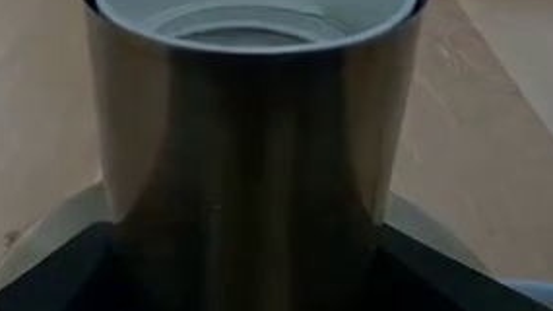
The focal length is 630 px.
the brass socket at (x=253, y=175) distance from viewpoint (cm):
7.3
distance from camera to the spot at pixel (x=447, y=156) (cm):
18.4
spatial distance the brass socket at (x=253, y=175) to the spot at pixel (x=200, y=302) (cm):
2.1
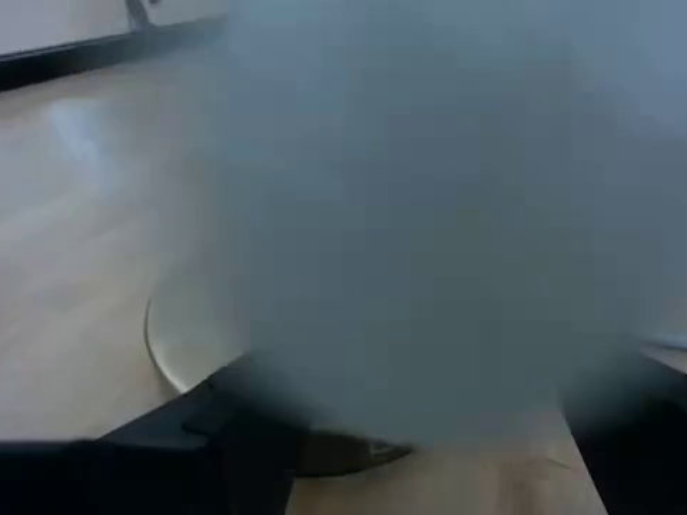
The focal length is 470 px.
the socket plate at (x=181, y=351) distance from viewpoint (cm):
13.5
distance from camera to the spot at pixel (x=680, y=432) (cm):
6.1
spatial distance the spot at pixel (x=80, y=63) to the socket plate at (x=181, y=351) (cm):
36.2
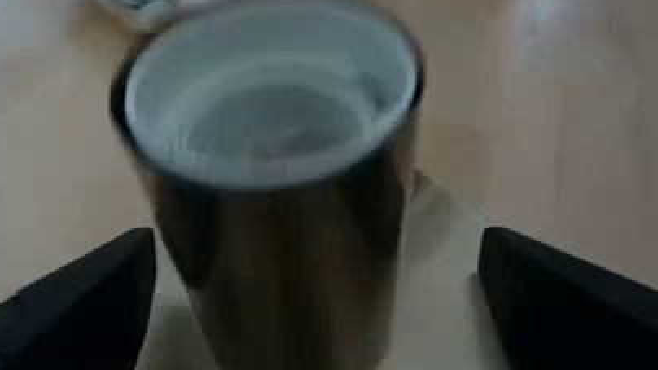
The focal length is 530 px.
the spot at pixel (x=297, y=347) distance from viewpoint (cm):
10.3
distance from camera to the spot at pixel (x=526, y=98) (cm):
17.9
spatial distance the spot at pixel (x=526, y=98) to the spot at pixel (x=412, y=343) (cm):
9.6
